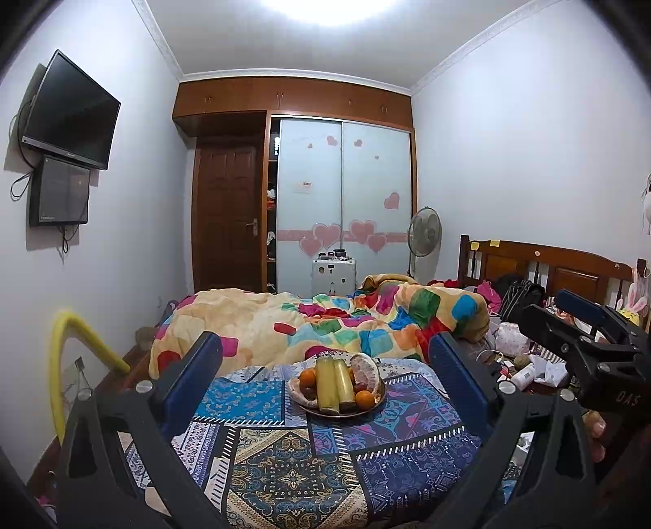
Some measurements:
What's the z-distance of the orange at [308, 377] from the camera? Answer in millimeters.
About 427 millimeters.
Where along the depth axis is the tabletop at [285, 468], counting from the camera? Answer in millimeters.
About 265 millimeters.
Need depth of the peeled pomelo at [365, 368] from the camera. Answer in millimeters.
About 455 millimeters.
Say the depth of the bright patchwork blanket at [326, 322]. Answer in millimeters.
About 995 millimeters.
